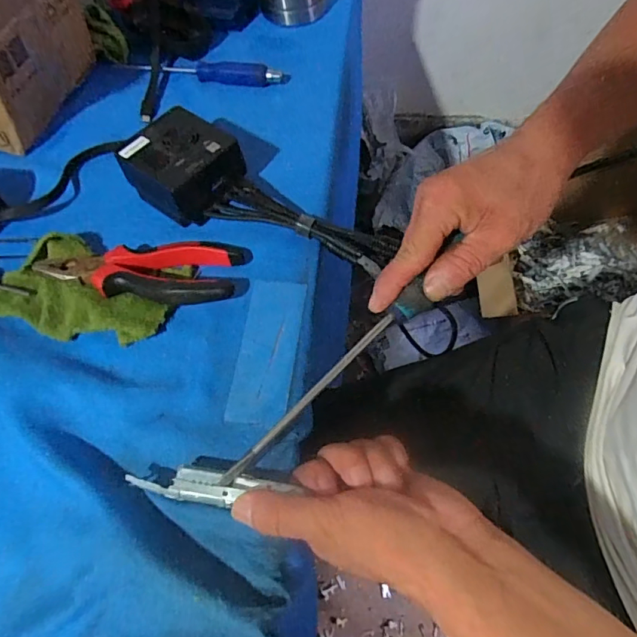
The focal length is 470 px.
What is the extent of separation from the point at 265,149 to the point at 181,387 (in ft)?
0.78

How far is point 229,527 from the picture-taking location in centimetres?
28.7

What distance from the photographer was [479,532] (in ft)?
0.78

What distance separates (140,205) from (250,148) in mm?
113

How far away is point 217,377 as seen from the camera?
333 mm

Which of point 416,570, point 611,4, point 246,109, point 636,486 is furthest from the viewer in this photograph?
point 611,4

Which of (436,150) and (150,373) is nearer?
(150,373)

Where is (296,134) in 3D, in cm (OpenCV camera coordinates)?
(-2.0, -17.9, 45.0)

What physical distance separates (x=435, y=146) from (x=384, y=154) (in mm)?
110

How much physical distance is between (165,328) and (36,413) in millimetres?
97

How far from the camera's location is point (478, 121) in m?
0.94

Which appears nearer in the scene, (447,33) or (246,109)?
(246,109)

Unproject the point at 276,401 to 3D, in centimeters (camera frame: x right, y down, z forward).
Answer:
(-2.7, 5.6, 31.8)

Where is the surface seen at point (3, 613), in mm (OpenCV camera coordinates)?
(-177, 166, 274)

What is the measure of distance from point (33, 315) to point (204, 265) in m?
0.13

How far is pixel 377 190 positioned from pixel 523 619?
828 mm

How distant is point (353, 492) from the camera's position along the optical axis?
254mm

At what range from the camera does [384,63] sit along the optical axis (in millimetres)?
822

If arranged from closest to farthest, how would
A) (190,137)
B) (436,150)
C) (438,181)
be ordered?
(438,181) → (190,137) → (436,150)

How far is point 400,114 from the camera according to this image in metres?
0.94

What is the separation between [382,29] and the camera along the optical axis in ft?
2.56

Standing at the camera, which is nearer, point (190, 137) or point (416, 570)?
point (416, 570)

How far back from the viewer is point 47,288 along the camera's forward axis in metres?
0.37
